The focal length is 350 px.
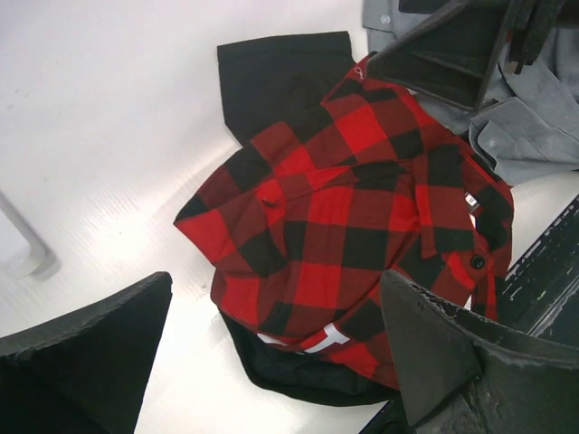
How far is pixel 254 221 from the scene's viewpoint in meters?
0.313

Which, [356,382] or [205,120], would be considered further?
[205,120]

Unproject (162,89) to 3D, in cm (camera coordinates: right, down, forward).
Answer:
(-14.6, -14.5, 38.7)

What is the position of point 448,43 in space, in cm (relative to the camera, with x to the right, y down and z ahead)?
(9.2, -10.5, 20.7)

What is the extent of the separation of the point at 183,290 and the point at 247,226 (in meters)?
0.113

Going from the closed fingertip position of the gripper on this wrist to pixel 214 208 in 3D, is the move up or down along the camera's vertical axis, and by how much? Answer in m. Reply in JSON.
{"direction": "up", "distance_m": 0.035}

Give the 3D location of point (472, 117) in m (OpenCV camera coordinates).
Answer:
(0.181, -0.104, 0.354)

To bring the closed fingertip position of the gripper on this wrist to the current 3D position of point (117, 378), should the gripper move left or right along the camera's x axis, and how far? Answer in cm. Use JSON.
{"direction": "left", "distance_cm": 4.4}

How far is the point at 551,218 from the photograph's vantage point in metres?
0.413

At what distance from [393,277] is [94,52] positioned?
415 millimetres

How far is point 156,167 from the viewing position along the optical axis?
1.232 feet

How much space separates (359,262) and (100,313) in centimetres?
23.5

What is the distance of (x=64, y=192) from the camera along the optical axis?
36.3cm

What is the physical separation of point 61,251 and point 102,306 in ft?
1.023

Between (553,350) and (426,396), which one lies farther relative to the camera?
(426,396)

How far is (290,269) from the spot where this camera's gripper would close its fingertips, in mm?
152

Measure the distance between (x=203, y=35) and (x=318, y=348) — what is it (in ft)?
1.177

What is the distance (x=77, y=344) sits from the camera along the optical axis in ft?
0.272

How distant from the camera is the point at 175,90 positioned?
0.388 metres

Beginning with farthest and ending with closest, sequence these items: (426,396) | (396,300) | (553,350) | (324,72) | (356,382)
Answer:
(324,72)
(356,382)
(396,300)
(426,396)
(553,350)

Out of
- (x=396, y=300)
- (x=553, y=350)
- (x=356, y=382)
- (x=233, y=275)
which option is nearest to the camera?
(x=553, y=350)

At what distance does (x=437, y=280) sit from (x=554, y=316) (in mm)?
197

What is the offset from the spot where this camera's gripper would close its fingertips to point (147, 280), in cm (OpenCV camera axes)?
(-4.6, -0.2, -1.9)

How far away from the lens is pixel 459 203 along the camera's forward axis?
0.319 meters

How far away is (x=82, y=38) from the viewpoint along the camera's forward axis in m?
0.385

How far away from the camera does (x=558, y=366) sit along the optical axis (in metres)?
0.050
